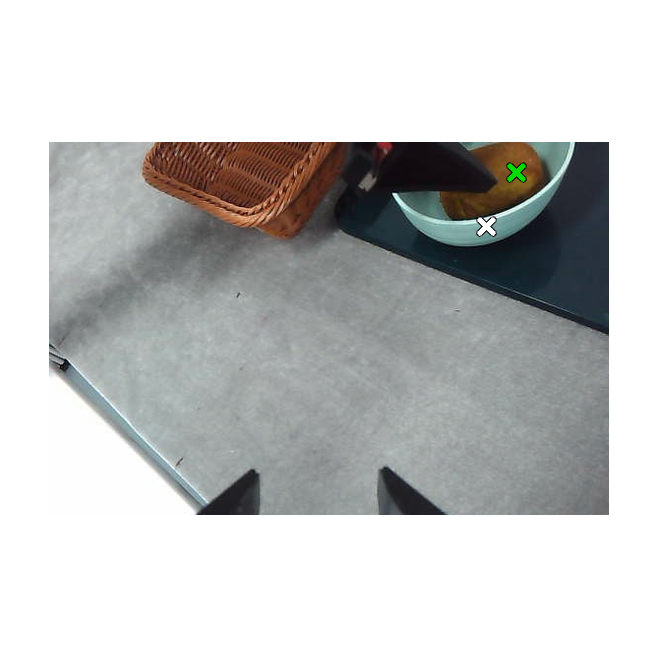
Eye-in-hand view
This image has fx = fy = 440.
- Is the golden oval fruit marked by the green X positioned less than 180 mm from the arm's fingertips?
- No
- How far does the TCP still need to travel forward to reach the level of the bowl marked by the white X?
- About 196 mm along the axis.
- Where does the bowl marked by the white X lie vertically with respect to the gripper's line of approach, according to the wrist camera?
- I'd say 59 mm up.
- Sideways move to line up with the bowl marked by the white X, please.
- Close to 108 mm to the right.
